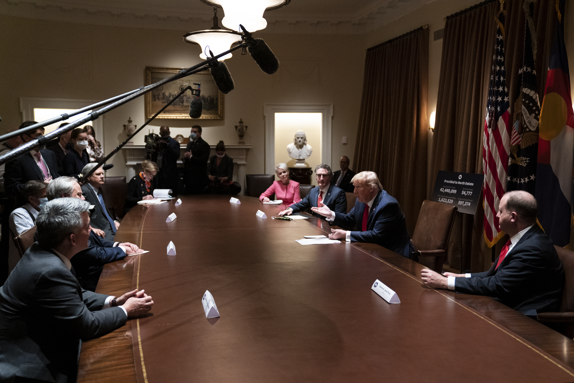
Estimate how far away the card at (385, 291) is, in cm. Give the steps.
Edge pixels: (373, 283), (400, 303)
True span ≈ 17.8 cm
Span in pixels = sqrt((400 - 373)^2 + (303 - 283)^2) = 34 px
Focal length ≈ 540 px
Distance from the camera = focal length * true span / span in pixels = 540 * 17.8 / 34 = 282.7 cm
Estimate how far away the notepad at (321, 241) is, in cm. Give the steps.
Edge pixels: (297, 242), (339, 240)
True span ≈ 35.4 cm
Span in pixels = sqrt((339 - 297)^2 + (242 - 240)^2) = 42 px
Distance from the camera = focal length * true span / span in pixels = 540 * 35.4 / 42 = 455.1 cm
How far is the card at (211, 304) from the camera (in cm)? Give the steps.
Edge pixels: (205, 290), (215, 317)
True span ≈ 14.8 cm
Span in pixels = sqrt((215 - 205)^2 + (317 - 290)^2) = 29 px
Distance from the camera = focal length * true span / span in pixels = 540 * 14.8 / 29 = 275.6 cm
